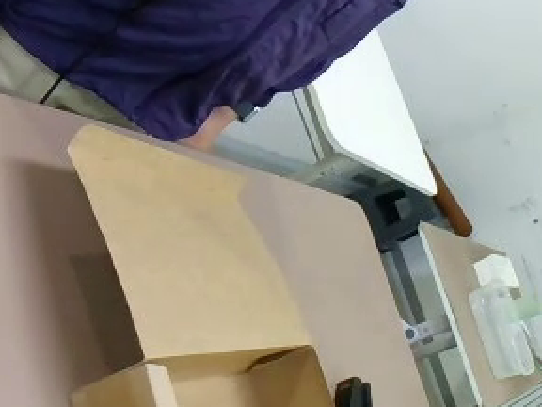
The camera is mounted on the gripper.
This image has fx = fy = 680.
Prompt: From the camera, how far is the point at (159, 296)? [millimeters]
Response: 496

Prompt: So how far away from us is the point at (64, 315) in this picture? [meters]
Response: 0.521

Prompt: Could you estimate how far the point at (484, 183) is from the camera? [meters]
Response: 3.394

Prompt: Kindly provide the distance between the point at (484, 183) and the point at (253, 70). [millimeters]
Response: 2941

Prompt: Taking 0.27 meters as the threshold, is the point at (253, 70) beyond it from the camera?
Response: Yes

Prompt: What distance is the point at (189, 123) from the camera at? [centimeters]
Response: 71.3

